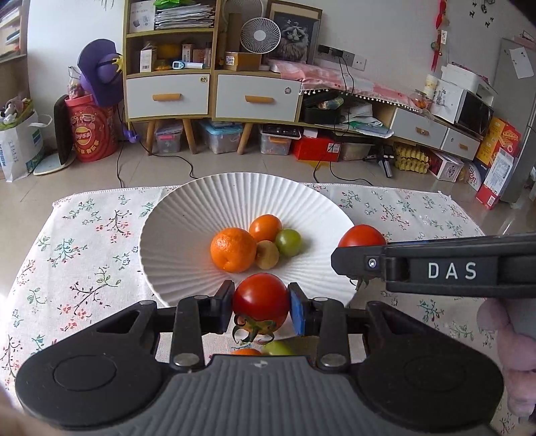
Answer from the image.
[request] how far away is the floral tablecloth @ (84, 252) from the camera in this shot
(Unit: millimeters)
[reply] ~230 millimeters
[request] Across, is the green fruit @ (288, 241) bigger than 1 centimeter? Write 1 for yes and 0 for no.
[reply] 1
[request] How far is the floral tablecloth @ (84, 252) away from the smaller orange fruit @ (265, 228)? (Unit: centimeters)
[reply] ~21 centimeters
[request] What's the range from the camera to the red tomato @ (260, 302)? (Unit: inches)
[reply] ~5 inches
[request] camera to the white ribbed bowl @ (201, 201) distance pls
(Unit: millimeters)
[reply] ~268 millimeters
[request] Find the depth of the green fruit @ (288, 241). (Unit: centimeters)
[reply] ~24 centimeters
